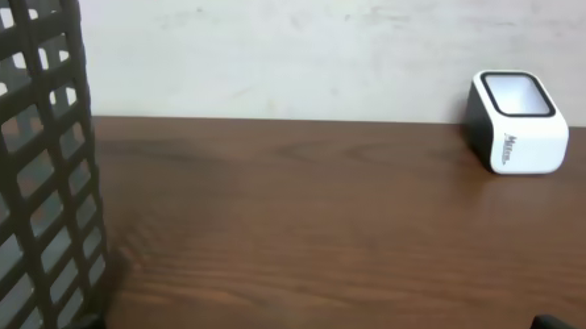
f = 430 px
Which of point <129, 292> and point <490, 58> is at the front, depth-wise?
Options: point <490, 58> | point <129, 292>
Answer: point <129, 292>
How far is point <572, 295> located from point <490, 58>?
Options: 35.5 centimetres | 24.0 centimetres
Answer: 35.5 centimetres
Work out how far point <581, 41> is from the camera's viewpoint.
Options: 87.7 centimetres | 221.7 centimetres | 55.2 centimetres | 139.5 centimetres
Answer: 55.2 centimetres
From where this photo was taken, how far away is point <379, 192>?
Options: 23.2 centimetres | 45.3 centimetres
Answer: 45.3 centimetres
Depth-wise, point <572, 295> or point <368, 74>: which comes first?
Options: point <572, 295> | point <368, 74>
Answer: point <572, 295>
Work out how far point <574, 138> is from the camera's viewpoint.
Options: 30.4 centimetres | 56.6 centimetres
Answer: 56.6 centimetres
